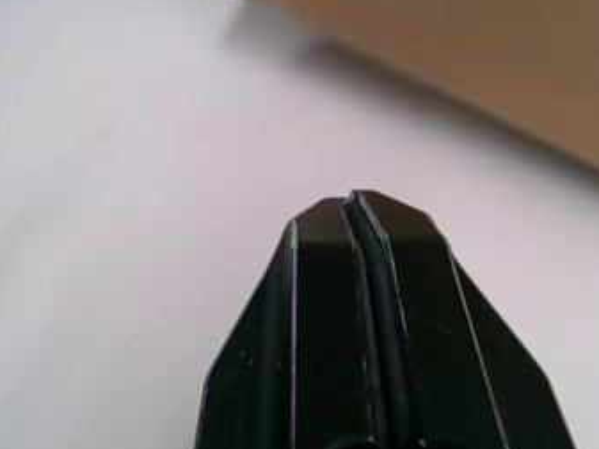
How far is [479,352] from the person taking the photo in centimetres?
6.5

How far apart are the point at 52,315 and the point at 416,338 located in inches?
4.19

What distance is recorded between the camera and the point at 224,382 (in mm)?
66

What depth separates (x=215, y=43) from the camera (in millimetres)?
200

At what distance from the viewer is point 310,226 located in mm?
81

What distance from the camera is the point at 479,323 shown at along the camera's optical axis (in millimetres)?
68

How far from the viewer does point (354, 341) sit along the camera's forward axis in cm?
6.4

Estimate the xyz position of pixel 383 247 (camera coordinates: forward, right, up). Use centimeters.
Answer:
(7.3, 0.9, -0.2)

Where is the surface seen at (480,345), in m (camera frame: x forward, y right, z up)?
(0.066, 0.017, -0.011)

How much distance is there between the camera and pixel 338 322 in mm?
66

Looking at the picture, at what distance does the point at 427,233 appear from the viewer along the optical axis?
0.08m

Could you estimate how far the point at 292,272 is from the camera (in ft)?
0.24

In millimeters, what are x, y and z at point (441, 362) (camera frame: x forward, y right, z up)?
(63, 13, -12)
